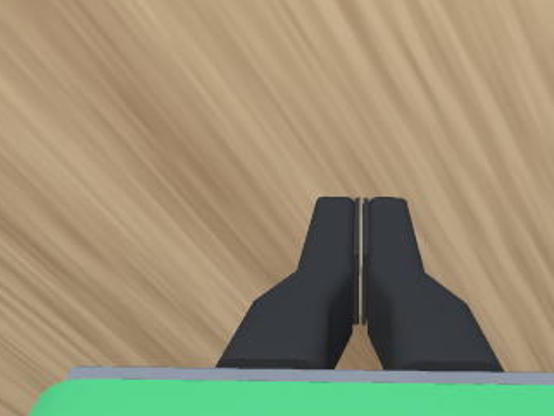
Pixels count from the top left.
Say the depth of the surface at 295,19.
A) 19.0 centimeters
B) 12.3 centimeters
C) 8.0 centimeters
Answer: B)
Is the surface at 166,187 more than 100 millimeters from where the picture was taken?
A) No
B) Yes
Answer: B)
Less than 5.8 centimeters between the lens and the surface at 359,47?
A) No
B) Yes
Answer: A)
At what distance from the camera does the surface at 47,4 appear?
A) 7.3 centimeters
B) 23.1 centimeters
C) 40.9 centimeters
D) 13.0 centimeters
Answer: D)
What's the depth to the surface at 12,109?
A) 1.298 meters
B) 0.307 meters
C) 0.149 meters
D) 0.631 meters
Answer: C)
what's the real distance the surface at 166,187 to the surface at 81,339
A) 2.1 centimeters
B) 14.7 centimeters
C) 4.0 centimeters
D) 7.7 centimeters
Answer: D)
